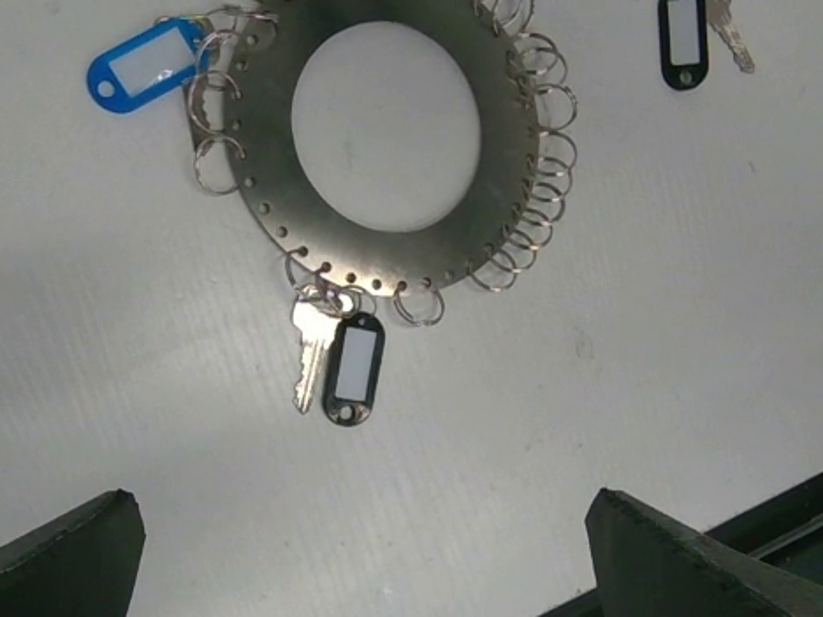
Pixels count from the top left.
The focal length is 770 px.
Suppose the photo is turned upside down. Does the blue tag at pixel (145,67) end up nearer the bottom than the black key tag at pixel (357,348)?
Yes.

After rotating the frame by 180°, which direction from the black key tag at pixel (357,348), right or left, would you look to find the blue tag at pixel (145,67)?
Right.

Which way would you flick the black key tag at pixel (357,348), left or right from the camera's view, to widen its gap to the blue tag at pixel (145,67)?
Right.

